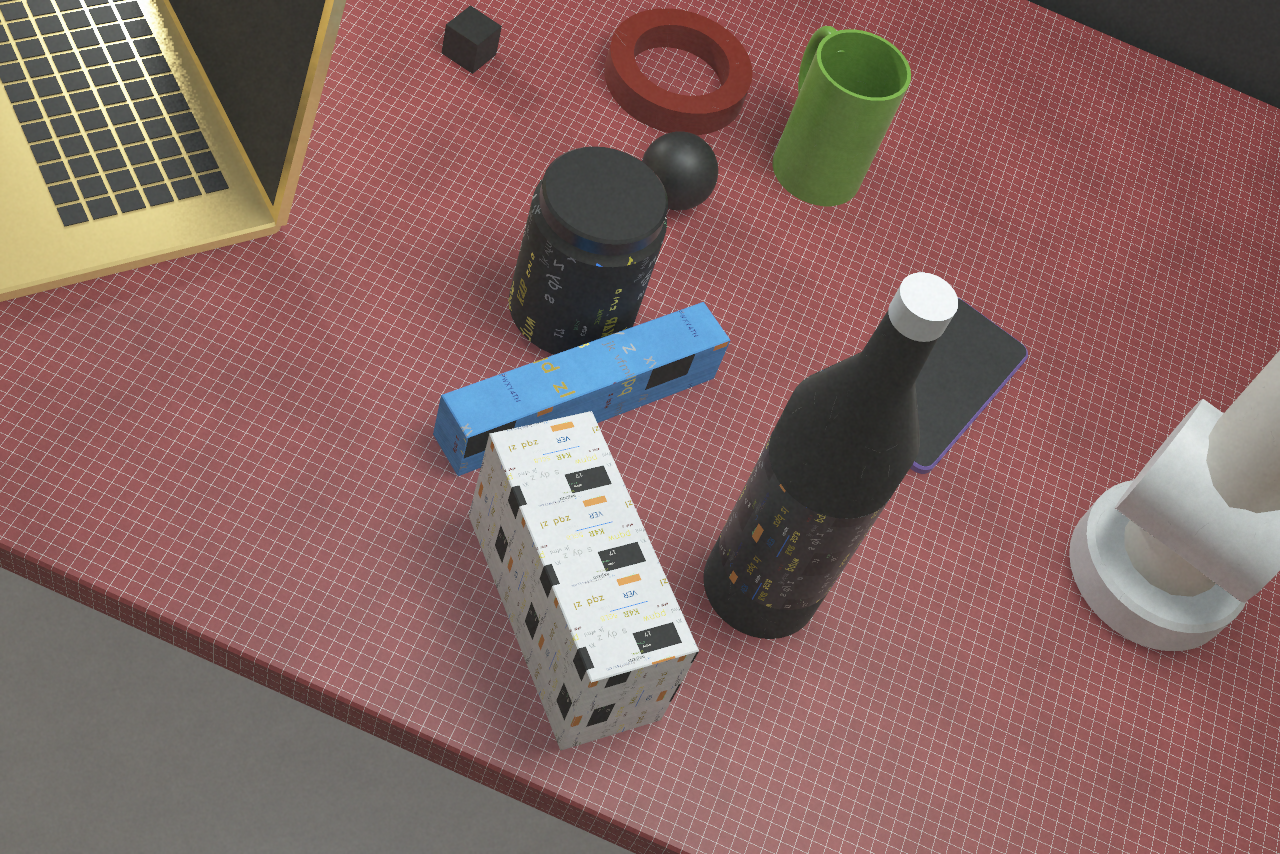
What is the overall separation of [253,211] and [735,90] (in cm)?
38.3

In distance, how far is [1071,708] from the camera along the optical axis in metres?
1.047

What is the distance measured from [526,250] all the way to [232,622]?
30.0 centimetres

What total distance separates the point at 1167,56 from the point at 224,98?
0.820 metres

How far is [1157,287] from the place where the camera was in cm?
127.5

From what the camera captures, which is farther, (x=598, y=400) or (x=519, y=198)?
(x=519, y=198)

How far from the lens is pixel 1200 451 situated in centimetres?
100.1

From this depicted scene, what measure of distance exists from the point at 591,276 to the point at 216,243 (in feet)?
0.854

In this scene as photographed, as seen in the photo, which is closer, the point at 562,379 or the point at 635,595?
the point at 635,595

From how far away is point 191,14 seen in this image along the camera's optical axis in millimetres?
1157

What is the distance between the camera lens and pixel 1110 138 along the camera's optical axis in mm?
1360

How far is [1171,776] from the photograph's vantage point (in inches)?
40.75

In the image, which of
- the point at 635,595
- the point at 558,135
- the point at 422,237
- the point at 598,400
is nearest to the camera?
the point at 635,595

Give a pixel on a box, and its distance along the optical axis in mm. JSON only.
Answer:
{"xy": [583, 382], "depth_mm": 1048}

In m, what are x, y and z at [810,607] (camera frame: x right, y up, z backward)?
(0.104, -0.110, -1.004)

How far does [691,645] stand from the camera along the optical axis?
903 mm

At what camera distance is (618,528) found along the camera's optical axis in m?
0.935

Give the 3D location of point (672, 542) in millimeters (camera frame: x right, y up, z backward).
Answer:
(21, -74, -1051)
